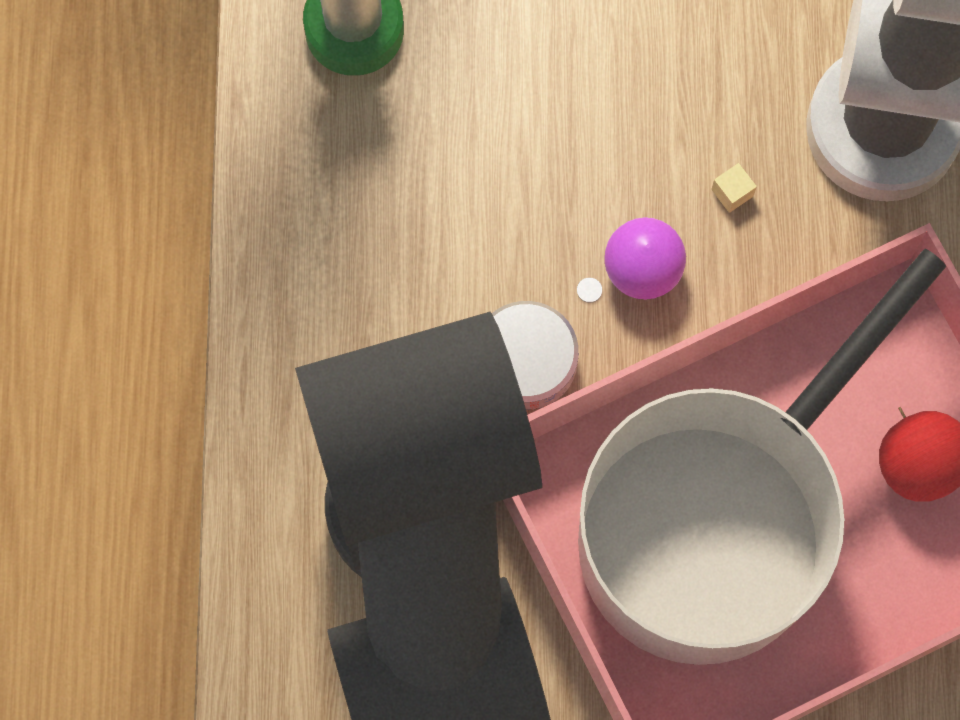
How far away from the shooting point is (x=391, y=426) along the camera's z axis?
123.7 centimetres

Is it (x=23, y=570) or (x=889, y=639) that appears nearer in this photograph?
(x=889, y=639)

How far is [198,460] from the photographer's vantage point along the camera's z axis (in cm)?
267.4

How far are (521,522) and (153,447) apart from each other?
0.928 m

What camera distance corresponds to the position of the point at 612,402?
1.920 m

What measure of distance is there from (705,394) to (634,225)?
171 mm

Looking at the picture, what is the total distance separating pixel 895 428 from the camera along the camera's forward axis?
1.858 metres

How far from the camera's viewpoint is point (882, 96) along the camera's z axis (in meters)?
1.794

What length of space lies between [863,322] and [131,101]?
1.242m

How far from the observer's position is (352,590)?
74.14 inches

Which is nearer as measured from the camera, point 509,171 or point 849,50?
point 849,50

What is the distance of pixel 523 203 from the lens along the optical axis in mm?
1968

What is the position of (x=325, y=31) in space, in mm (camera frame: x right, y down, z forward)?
(-130, -275, 1970)

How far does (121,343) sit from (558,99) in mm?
887

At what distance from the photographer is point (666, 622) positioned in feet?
6.133

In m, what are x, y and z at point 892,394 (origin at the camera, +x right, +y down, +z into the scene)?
(0.337, 0.028, 1.922)
